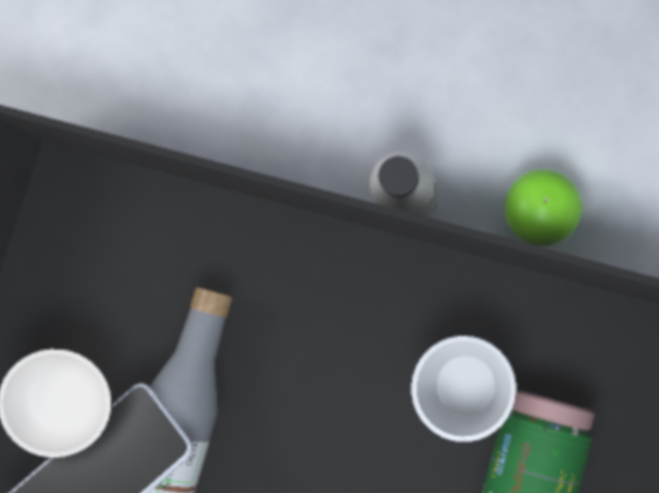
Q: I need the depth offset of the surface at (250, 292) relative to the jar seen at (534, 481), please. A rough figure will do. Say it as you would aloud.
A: thirteen centimetres
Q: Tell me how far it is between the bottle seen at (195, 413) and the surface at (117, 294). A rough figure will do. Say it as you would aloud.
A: fourteen centimetres
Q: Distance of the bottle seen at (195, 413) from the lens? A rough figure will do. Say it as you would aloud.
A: seventy-five centimetres
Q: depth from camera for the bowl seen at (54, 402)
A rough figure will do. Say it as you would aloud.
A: seventy-five centimetres
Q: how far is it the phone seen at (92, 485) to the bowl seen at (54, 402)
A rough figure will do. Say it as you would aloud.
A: seven centimetres
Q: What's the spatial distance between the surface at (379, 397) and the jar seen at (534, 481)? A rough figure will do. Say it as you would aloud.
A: fifteen centimetres
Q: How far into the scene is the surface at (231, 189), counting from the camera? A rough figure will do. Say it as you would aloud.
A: eighty-one centimetres
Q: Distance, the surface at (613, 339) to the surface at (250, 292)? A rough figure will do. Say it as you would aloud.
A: thirty-one centimetres
